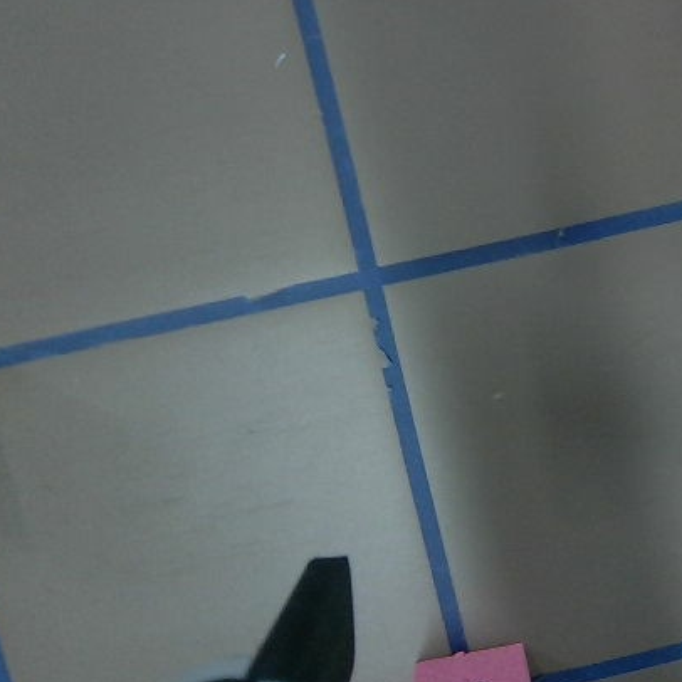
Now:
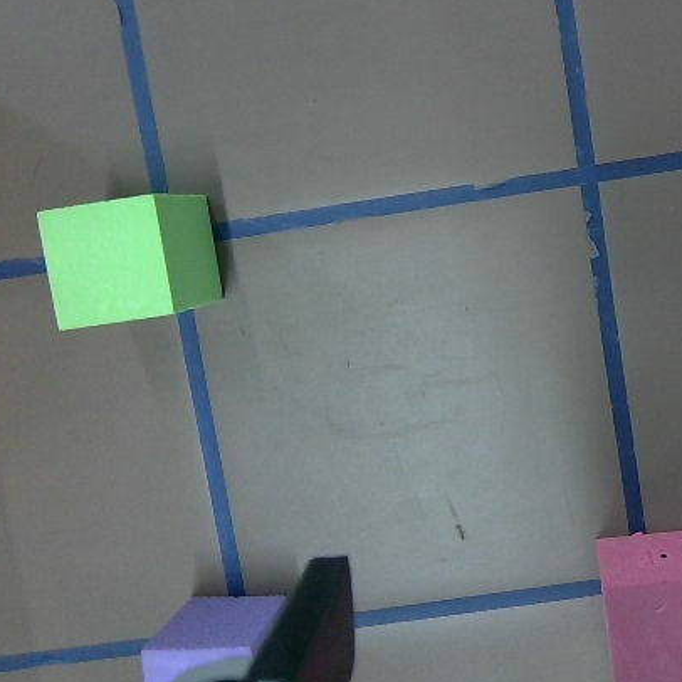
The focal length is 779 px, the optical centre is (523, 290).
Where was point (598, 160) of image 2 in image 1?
[381, 262]
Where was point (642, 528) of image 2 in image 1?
[464, 647]
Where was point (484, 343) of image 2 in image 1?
[273, 467]
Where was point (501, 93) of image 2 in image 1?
[267, 196]
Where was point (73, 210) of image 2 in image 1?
out of view
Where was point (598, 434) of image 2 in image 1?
[406, 553]
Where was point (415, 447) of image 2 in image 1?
[207, 585]
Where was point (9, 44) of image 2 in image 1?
out of view
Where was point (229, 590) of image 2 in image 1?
out of view
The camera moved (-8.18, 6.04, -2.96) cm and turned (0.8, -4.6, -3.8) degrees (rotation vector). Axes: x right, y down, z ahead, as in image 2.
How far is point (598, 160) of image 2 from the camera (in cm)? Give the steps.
Match in image 1: (381, 262)
Lens distortion: small
Without the rotation = (381, 262) rotated by (-0.8, 4.6, 3.8) degrees = (447, 266)
Parallax in x = 447 - 598 = -151 px
Pixels from centre = 447 - 523 = -76 px
Depth = (focal length * move right - pixels from centre * move ahead) / parallax = (779 * (-8.18) - (-76) * (-2.96)) / (-151) = (-6372.22 - 224.96) / (-151) = -6597.18 / (-151) = 43.7 cm
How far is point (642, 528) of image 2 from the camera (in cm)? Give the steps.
Match in image 1: (464, 647)
Lens distortion: small
Without the rotation = (464, 647) rotated by (-0.8, 4.6, 3.8) degrees = (503, 656)
Parallax in x = 503 - 642 = -139 px
Pixels from centre = 503 - 523 = -20 px
Depth = (focal length * move right - pixels from centre * move ahead) / parallax = (779 * (-8.18) - (-20) * (-2.96)) / (-139) = (-6372.22 - 59.2) / (-139) = -6431.42 / (-139) = 46.3 cm
